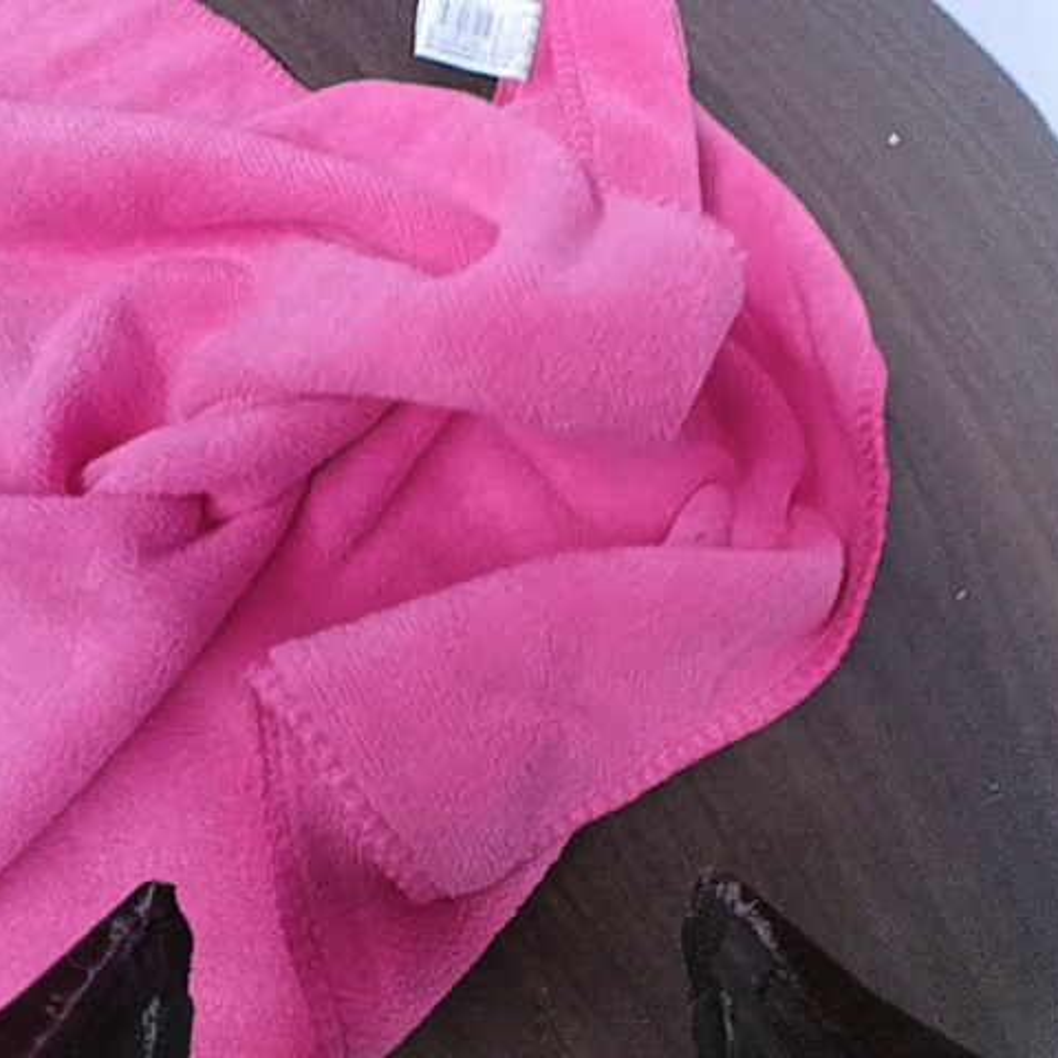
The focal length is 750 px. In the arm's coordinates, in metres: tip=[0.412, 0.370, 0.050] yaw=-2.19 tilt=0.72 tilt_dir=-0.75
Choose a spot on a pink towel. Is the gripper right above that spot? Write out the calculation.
Pink towel: at (267, 494)
Going straight down, the gripper lands at: (427, 901)
Gap right in the picture ≈ -0.024 m
Gap up in the picture ≈ 0.065 m
Picture right, in the arm's axes = (cos(yaw), sin(yaw)) = (cos(-2.19), sin(-2.19)) = (-0.580, -0.814)
Picture up, in the arm's axes = (-sin(yaw), cos(yaw)) = (0.814, -0.580)
Move = gap right × picture right + gap up × picture up = -0.024 × (-0.580, -0.814) + 0.065 × (0.814, -0.580) = (0.067, -0.018) m
Target = tip + move = (0.412, 0.370) + (0.067, -0.018) = (0.479, 0.352) m
Length of the move = √(0.067² + (-0.018)²) = 0.069 m
Lined up (within 0.02 m)? 0.069 ≥ 0.02, so no
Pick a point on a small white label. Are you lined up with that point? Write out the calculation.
Small white label: at (488, 38)
Going straight down, the gripper lands at: (427, 901)
Gap right in the picture ≈ 0.020 m
Gap up in the picture ≈ 0.195 m
Picture right, in the arm's axes = (cos(yaw), sin(yaw)) = (cos(-2.19), sin(-2.19)) = (-0.580, -0.814)
Picture up, in the arm's axes = (-sin(yaw), cos(yaw)) = (0.814, -0.580)
Move = gap right × picture right + gap up × picture up = 0.020 × (-0.580, -0.814) + 0.195 × (0.814, -0.580) = (0.147, -0.129) m
Target = tip + move = (0.412, 0.370) + (0.147, -0.129) = (0.559, 0.241) m
Length of the move = √(0.147² + (-0.129)²) = 0.196 m
Lined up (within 0.02 m)? 0.196 ≥ 0.02, so no
